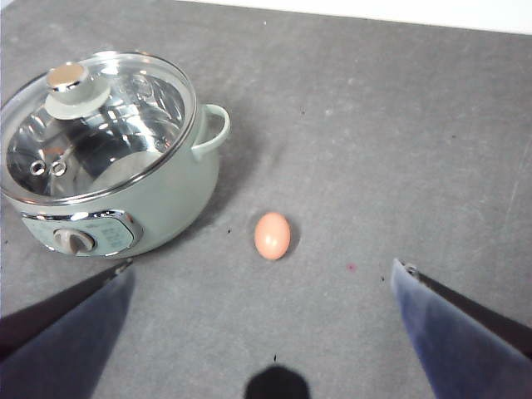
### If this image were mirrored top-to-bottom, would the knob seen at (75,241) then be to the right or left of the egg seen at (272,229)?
Left.

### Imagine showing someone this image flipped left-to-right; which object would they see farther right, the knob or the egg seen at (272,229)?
The knob.

